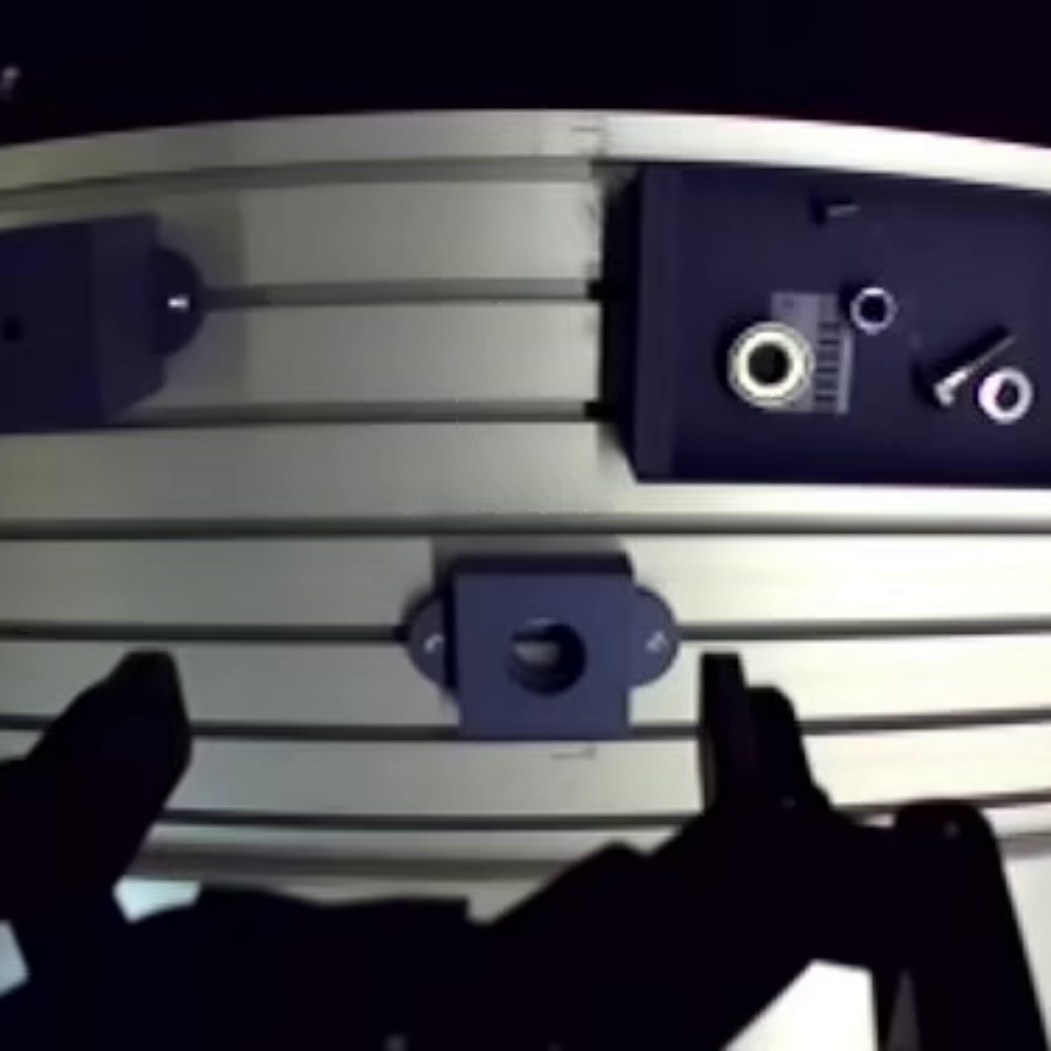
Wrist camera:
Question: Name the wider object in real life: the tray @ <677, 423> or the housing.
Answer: tray

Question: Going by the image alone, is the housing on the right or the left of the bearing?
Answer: left

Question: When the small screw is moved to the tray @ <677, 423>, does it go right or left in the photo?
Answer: left

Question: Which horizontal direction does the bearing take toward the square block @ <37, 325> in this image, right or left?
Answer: left

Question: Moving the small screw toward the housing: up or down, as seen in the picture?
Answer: down

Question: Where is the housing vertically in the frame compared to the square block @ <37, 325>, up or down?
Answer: down

